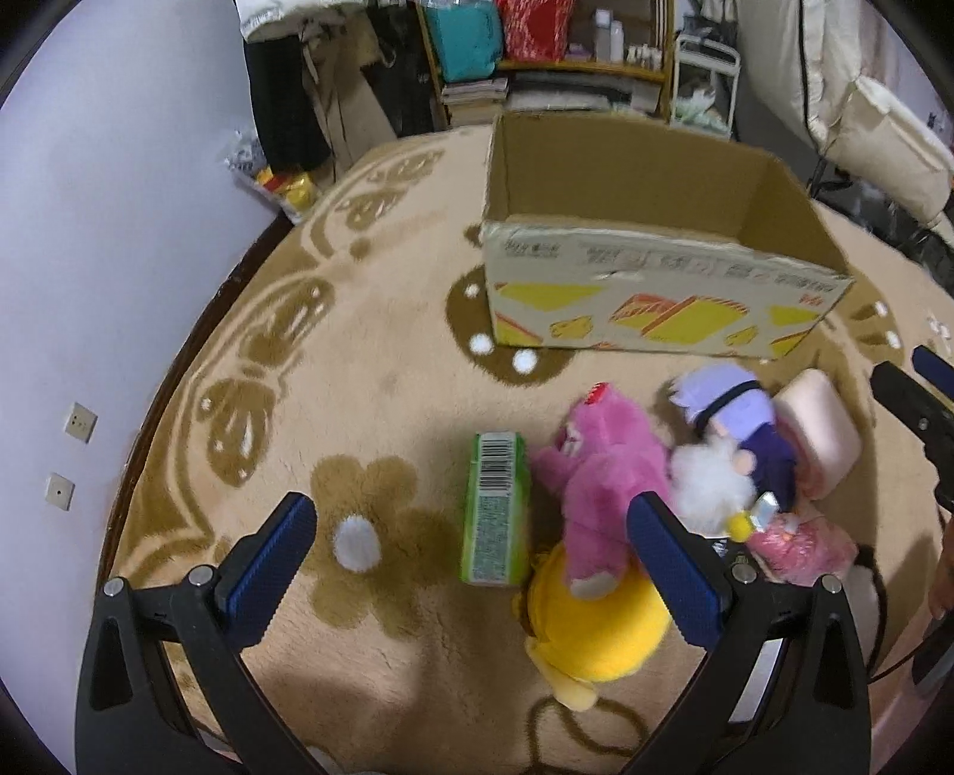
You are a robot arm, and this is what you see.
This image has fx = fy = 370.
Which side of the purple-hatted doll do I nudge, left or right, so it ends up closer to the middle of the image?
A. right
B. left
A.

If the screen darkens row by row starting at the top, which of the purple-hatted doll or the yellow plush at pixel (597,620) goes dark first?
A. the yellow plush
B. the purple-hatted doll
B.

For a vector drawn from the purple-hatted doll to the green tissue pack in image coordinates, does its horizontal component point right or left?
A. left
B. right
A.

